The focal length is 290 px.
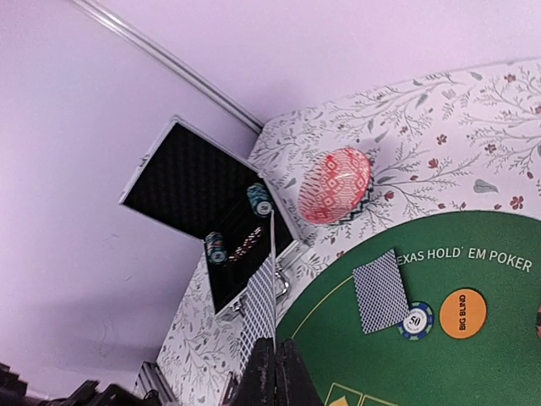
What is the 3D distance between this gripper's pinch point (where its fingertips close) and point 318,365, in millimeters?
270

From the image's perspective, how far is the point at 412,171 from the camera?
1.153ft

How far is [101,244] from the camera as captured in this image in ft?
1.94

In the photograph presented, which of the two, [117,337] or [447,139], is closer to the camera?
[447,139]

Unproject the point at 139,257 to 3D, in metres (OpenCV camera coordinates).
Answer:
(-0.323, 0.137, 0.647)

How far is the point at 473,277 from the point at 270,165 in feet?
1.57

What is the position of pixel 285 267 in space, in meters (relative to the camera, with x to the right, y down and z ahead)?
(0.020, 0.101, 0.433)

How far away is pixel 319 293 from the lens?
370mm

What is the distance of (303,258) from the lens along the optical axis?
1.399ft

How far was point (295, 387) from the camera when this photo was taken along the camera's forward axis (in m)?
0.06

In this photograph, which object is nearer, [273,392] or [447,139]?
[273,392]

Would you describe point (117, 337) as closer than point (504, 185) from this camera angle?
No

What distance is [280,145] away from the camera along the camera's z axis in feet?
2.14

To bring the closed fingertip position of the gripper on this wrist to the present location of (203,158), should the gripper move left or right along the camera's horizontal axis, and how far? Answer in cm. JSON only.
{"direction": "left", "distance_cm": 12.9}

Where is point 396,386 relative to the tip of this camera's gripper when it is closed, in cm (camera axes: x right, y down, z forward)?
(12.4, 13.4, 13.9)

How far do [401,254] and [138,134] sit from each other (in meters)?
0.61

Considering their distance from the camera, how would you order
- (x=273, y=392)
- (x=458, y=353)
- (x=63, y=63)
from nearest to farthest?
(x=273, y=392) < (x=458, y=353) < (x=63, y=63)

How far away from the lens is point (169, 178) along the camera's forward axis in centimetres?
52.1

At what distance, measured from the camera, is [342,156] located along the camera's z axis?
15.81 inches

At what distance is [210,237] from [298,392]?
54.3 centimetres

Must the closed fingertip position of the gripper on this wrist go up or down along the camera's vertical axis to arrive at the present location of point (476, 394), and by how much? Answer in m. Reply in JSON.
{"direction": "down", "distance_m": 0.120}

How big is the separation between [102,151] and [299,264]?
0.51 meters

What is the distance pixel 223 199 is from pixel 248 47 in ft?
1.05

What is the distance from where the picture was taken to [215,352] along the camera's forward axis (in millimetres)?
461

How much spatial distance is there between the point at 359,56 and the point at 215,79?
1.271 feet

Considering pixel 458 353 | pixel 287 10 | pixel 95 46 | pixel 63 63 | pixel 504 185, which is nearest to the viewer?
pixel 458 353

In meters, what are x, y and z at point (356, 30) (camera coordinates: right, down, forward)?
(0.135, -0.274, 0.395)
